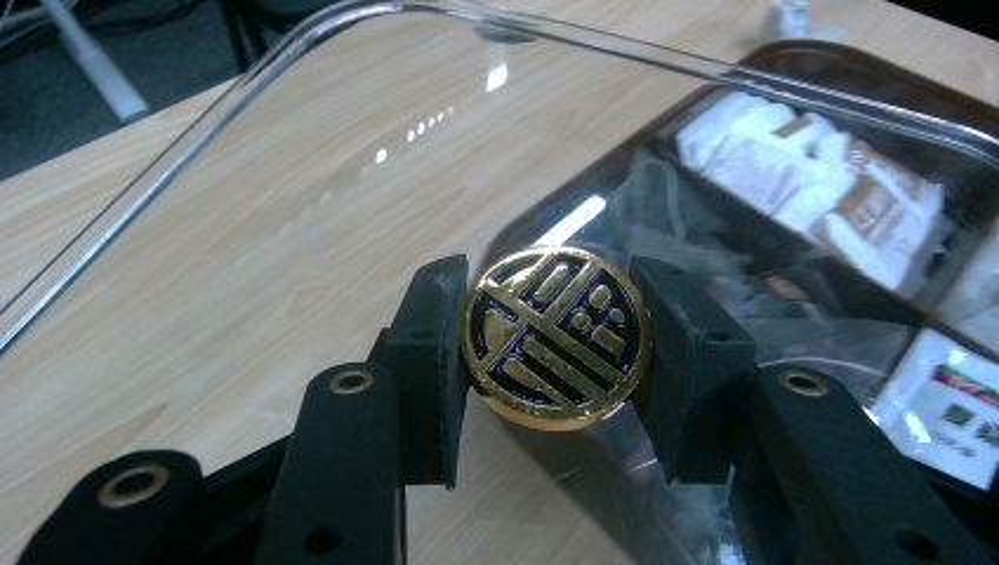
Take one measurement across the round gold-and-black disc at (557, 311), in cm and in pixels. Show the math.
Real size ≈ 3.3 cm
Edges: (557, 248), (557, 429)
Size in the image = 429 - 248 = 181 px
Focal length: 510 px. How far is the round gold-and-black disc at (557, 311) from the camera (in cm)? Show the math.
Depth = focal length * real size / size in the image = 510 * 3.3 / 181 = 9.3 cm
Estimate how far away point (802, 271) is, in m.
0.201
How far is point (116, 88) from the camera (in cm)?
127.1
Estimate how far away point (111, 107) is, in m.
1.231
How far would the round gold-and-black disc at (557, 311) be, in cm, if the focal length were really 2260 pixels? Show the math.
Depth = focal length * real size / size in the image = 2260 * 3.3 / 181 = 41.2 cm
